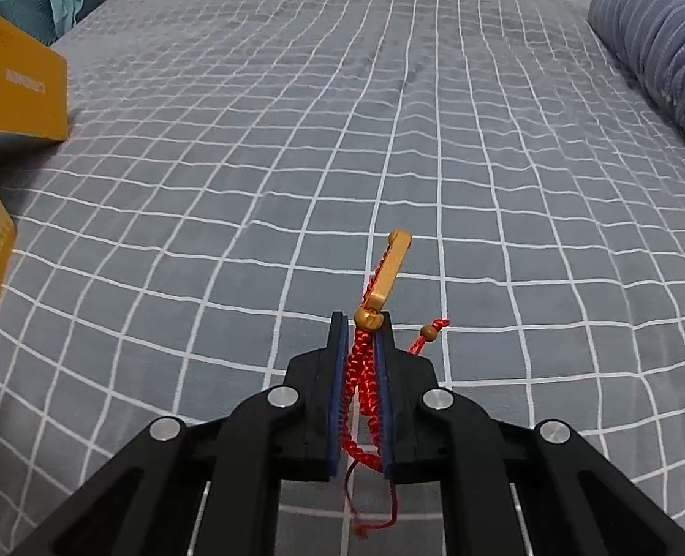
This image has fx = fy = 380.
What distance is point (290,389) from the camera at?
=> 0.078 m
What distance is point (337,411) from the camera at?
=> 0.076 m
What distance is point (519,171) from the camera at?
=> 0.327 m
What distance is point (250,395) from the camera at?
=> 0.197 m
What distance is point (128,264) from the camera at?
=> 0.250 m
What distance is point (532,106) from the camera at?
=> 0.424 m
